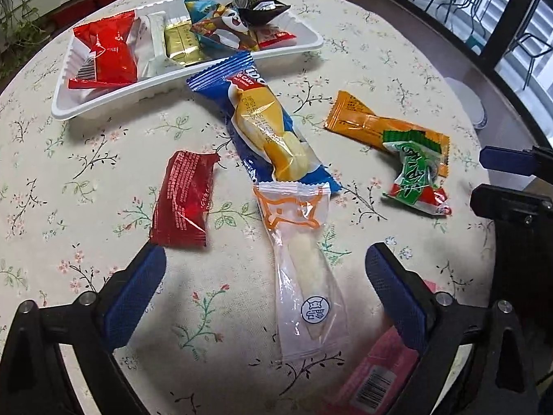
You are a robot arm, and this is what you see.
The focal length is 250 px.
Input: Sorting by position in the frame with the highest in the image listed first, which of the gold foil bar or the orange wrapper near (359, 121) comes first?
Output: the gold foil bar
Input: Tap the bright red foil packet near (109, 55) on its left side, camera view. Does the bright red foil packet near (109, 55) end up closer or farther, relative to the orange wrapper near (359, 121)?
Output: closer
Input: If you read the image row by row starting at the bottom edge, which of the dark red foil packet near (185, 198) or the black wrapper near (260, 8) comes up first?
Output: the dark red foil packet
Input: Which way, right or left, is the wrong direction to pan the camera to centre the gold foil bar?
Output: right
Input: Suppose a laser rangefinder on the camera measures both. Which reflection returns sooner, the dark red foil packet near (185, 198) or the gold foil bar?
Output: the dark red foil packet
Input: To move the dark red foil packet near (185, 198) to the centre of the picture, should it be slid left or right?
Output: right
